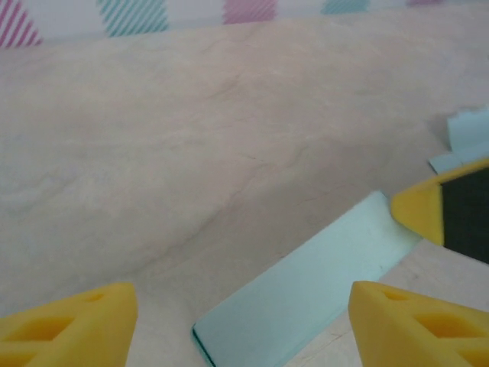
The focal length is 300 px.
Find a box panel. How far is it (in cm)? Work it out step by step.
Pixel: (313, 287)
Endpoints: (283, 257), (330, 321)
Size in pixels = √((330 − 283)² + (321 − 257)²) = 79 px
Physical size ≈ 4.2 cm
Distance from the camera = focal length × physical size ÷ size in pixels = 300 × 4.2 ÷ 79 = 15.9 cm
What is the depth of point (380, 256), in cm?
18.2
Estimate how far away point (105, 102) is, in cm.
36.8
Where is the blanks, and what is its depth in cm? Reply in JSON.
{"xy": [466, 138], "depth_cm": 36.7}
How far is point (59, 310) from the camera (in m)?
0.072
